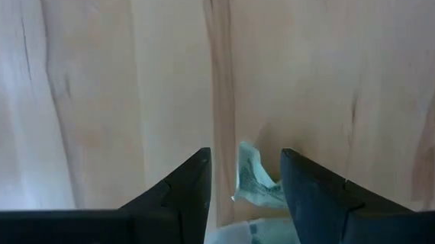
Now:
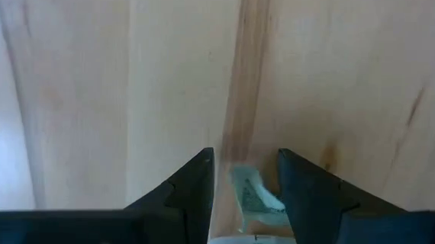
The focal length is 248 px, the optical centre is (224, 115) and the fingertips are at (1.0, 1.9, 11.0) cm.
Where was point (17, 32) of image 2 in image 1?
[62, 97]
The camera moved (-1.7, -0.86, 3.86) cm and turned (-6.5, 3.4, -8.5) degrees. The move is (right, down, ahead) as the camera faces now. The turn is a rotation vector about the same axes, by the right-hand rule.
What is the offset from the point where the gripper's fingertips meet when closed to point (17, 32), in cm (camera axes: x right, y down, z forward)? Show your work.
In image 1: (62, 97)
Lens distortion: small
Corrected for the turn = (62, 97) rotated by (6.5, -3.4, 8.5) degrees = (43, 40)
Parallax in x = 43 - 17 = 26 px
Pixels from centre = 43 - 224 = -181 px
Depth = (focal length * move right - pixels from centre * move ahead) / parallax = (248 * (-1.7) - (-181) * 3.86) / 26 = (-421.6 - (-698.66)) / 26 = 277.06 / 26 = 10.7 cm
Right of the camera = (x - centre x) * depth / focal length = (17 - 224) * 10.7 / 248 = -8.9 cm
Down from the camera = (y - centre y) * depth / focal length = (32 - 115) * 10.7 / 248 = -3.6 cm
Offset = (right, down, depth) - fingertips = (-8.9, -3.6, 10.7) - (1.0, 1.9, 11.0) = (-9.9, -5.5, -0.3) cm
Between the fingers? no
